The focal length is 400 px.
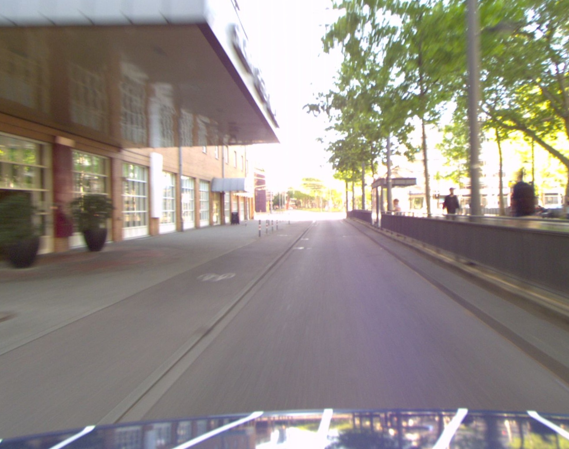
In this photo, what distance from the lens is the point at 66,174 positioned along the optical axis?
1499cm

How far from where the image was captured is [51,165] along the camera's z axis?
47.7 feet

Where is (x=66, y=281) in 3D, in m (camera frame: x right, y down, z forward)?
(-4.92, 1.30, 9.90)

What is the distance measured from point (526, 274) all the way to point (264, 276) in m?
6.33

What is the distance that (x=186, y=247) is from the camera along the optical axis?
1708 cm

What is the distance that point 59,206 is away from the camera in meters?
14.7

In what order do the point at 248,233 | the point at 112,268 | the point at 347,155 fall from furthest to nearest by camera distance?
the point at 248,233 > the point at 347,155 > the point at 112,268

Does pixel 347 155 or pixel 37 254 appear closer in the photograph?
pixel 37 254

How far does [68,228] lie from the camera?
1504 cm

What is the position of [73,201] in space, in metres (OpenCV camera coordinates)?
(-6.98, -0.80, 14.33)

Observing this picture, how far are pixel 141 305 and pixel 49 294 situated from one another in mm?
2249

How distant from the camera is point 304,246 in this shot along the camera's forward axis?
1802 cm

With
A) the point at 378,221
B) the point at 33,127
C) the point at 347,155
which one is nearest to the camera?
the point at 33,127

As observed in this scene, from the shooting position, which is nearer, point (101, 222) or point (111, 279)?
point (111, 279)

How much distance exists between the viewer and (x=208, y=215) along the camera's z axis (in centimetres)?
3355

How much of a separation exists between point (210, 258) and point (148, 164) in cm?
1055

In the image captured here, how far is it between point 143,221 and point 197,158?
31.7 feet

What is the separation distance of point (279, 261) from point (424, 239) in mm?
4525

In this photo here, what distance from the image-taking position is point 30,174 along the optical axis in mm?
15183

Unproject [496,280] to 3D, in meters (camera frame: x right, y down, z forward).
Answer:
(3.28, 0.86, 5.79)

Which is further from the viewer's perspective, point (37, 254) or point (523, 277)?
point (37, 254)

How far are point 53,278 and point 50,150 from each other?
20.0ft

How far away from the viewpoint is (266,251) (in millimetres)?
15619
